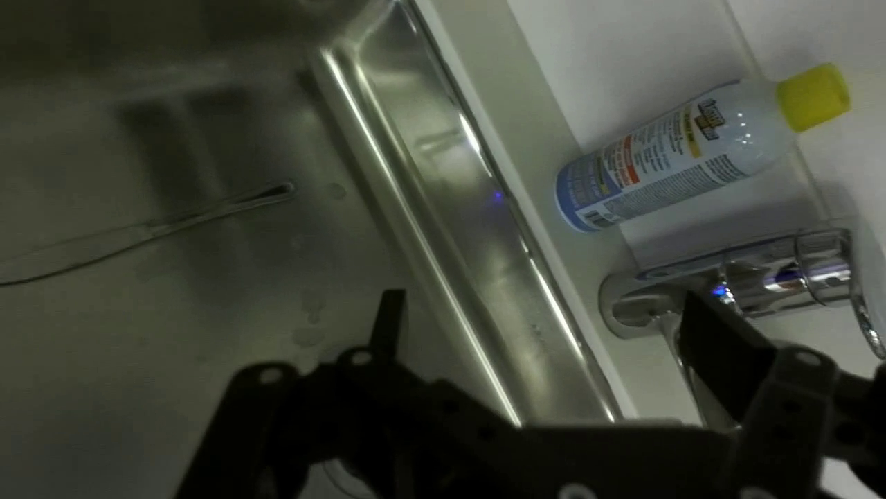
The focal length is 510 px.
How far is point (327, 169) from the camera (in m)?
0.534
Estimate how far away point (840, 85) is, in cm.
30.1
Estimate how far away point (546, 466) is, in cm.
7.5
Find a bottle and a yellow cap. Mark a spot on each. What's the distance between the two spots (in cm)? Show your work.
Bottle: pixel (715, 141), depth ≈ 33.0 cm
Yellow cap: pixel (813, 92), depth ≈ 30.4 cm
Gap in the image plane ≈ 5.0 cm
Depth gap = 33.0 − 30.4 = 2.6 cm
Total distance = √(gap in the image plane² + depth gap²) = √(5.0² + 2.6²) = 5.6 cm
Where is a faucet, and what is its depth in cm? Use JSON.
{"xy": [779, 274], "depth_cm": 33.0}
